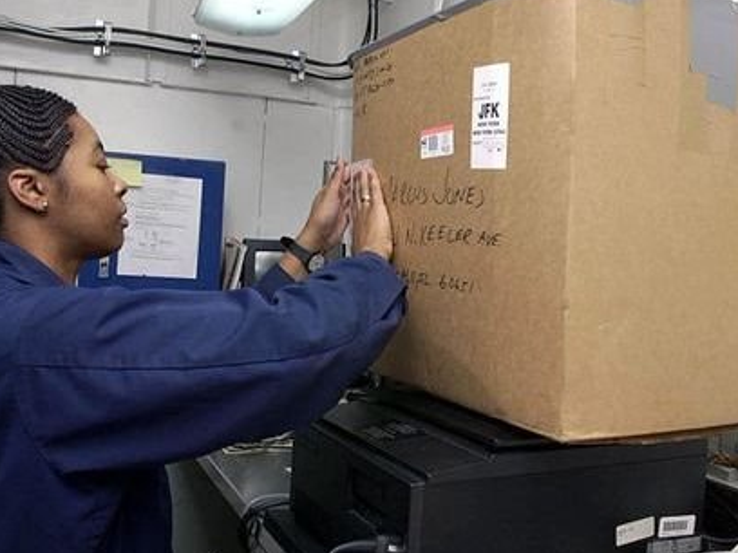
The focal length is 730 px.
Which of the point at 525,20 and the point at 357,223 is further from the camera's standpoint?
the point at 357,223

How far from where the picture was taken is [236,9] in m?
2.18

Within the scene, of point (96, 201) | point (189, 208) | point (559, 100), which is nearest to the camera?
point (559, 100)

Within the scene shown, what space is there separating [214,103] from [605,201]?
2122 mm

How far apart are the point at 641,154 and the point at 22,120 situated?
2.66 ft

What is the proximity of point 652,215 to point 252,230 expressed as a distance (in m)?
2.08

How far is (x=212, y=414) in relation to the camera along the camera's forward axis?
33.0 inches

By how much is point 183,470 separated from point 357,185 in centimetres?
162

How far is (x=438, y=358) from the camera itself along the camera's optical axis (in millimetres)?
1036

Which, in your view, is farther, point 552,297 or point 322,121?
point 322,121

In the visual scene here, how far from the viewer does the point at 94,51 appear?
8.19ft

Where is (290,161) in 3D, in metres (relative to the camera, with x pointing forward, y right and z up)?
(2.84, -0.31, 0.45)

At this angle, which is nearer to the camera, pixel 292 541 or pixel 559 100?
pixel 559 100

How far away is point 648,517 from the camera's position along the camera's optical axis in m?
1.01

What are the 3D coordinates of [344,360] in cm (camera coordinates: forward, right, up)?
(86, -3, -10)

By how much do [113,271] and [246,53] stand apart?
0.94 meters

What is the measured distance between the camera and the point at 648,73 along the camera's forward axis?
0.86 metres

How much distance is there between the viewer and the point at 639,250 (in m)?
0.86

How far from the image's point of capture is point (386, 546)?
884 millimetres

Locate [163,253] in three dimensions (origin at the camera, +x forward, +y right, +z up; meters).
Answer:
(2.59, -0.73, 0.08)

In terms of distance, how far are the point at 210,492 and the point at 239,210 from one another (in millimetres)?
1025

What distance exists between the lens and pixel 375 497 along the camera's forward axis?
0.97 m

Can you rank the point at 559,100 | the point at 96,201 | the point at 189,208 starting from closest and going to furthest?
1. the point at 559,100
2. the point at 96,201
3. the point at 189,208
